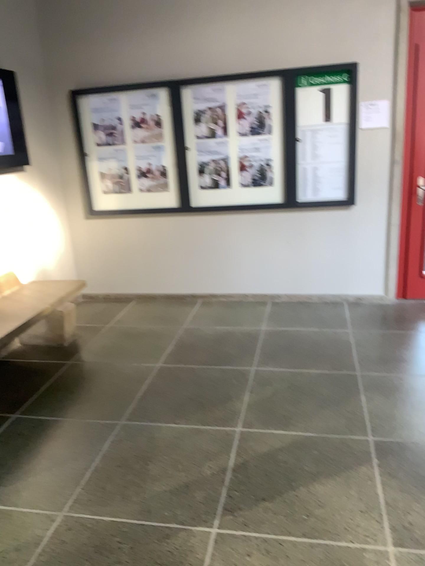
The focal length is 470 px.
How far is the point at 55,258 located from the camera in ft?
14.9

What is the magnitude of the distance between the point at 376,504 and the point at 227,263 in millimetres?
2780

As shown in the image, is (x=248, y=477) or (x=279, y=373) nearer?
(x=248, y=477)

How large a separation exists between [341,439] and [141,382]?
1.33 m

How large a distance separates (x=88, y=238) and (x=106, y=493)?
9.75ft

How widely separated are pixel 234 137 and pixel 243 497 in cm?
300

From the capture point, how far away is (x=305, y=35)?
3777mm

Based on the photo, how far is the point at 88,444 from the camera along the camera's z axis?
2.52 meters

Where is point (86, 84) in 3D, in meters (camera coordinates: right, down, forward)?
(-1.13, -1.76, 4.22)

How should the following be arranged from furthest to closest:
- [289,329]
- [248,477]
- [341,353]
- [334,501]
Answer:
[289,329] → [341,353] → [248,477] → [334,501]

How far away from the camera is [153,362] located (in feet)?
11.1

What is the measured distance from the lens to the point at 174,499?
6.88 ft

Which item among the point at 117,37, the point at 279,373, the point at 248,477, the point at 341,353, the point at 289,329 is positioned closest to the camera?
the point at 248,477

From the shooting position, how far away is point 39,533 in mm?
1974

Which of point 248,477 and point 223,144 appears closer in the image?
point 248,477

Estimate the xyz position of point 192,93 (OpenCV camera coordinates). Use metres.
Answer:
(-0.18, -1.62, 4.07)

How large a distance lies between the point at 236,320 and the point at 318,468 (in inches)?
74.3

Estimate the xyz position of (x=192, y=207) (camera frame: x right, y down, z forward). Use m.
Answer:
(-0.19, -0.68, 4.37)

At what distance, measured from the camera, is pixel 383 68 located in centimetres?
373

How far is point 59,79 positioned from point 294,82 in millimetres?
2080

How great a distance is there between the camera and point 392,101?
148 inches

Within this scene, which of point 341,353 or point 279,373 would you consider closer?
point 279,373

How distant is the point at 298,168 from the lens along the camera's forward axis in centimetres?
407
